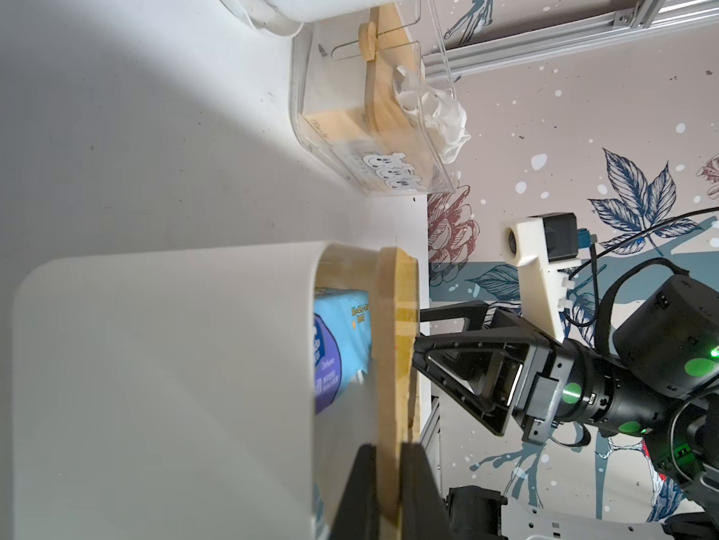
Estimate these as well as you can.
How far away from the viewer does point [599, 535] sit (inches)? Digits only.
15.1
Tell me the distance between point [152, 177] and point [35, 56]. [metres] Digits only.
0.053
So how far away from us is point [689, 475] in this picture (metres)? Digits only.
0.203
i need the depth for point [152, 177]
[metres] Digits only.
0.174
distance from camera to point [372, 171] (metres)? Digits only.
0.329
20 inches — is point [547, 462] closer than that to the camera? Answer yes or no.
no
